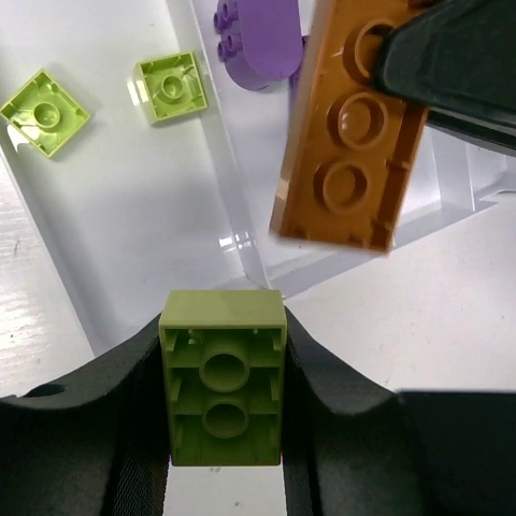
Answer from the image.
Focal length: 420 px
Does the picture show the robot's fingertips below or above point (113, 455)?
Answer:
In the picture, the robot's fingertips are above point (113, 455).
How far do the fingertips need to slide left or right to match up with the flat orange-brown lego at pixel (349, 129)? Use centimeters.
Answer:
That's 3.1 centimeters to the right.
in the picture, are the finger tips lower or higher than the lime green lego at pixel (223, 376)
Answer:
The finger tips are higher in the picture.
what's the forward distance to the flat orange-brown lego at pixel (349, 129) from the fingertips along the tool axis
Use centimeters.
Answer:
Something like 0.9 centimeters.
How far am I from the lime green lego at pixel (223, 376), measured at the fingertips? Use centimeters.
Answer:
Estimated at 3.9 centimeters.
